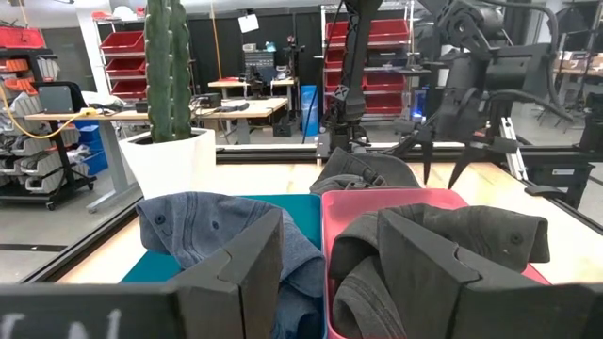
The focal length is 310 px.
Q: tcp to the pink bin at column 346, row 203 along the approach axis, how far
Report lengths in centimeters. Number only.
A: 28.9
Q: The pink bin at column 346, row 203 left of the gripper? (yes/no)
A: no
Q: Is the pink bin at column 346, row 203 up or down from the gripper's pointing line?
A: down
